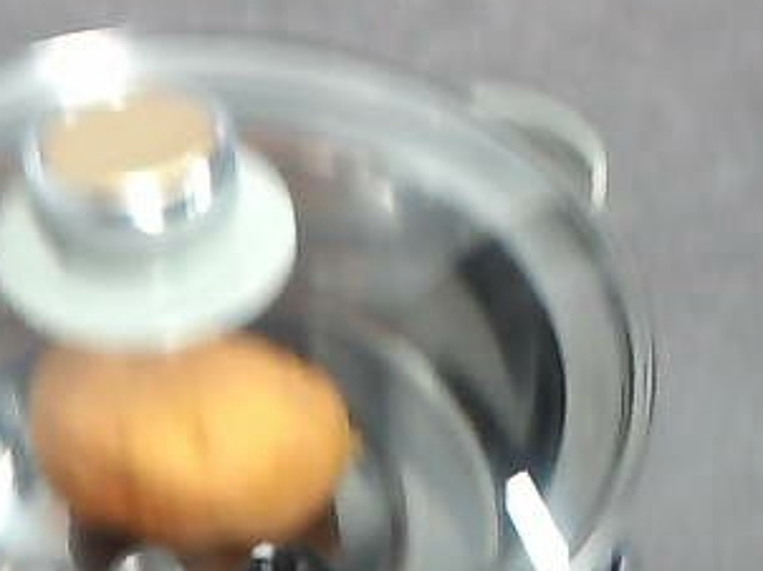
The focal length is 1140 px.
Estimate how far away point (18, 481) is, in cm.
35.1
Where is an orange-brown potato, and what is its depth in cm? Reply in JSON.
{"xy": [193, 438], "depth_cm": 29.8}
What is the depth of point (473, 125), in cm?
34.5
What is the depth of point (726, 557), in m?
0.39
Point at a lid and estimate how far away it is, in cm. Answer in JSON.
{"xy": [468, 289], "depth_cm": 34.4}
